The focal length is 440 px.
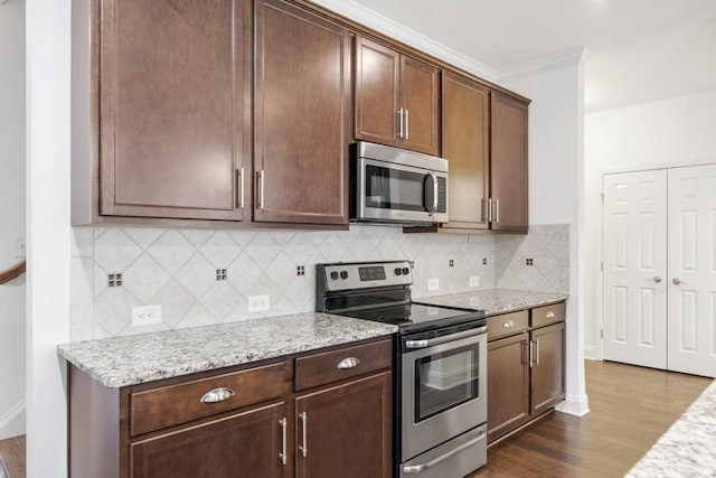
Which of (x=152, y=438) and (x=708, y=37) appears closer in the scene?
(x=152, y=438)

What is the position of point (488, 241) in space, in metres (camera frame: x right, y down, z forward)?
(1.15, 0.02, 3.92)

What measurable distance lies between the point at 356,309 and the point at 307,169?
3.03 feet

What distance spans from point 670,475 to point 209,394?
1.29 meters

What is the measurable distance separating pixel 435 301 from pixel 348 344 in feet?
4.15

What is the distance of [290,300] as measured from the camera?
2459 mm

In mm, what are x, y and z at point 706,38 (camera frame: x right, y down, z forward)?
(2517, -1446, 3209)

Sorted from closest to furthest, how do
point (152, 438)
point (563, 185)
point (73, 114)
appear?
point (152, 438)
point (73, 114)
point (563, 185)

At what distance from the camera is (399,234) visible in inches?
123

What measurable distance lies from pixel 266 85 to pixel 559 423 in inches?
120

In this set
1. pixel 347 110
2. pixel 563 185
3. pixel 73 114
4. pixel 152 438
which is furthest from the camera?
pixel 563 185

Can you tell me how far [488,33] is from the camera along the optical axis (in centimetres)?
314

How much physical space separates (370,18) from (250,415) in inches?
97.1

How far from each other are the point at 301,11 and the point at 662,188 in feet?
13.7

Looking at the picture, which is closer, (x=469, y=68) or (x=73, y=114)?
(x=73, y=114)

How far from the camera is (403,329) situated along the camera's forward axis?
215 centimetres

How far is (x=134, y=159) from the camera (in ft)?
5.39

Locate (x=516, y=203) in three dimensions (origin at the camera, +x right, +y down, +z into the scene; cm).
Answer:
(128, -29, 360)

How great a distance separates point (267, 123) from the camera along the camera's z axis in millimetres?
2020

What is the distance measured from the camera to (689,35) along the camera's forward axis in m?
3.16

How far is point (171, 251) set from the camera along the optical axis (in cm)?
204

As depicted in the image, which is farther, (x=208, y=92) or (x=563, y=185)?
(x=563, y=185)

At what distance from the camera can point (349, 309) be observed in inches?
103
